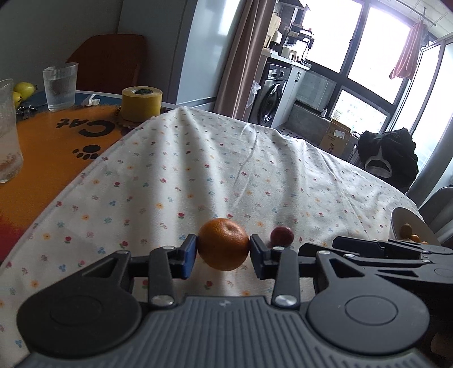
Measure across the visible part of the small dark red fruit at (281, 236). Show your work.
Real size ≈ 2.5 cm
Opposite edges: (270, 236), (294, 236)
Size in pixels = 294 - 270 = 24 px
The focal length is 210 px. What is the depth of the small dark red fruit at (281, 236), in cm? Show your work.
Depth = focal length · real size / size in pixels = 210 · 2.5 / 24 = 21.9 cm
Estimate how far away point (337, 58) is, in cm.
203.7
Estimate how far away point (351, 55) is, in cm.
188.1
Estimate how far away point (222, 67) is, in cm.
99.1
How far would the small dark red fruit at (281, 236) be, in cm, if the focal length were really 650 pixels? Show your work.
Depth = focal length · real size / size in pixels = 650 · 2.5 / 24 = 67.7 cm
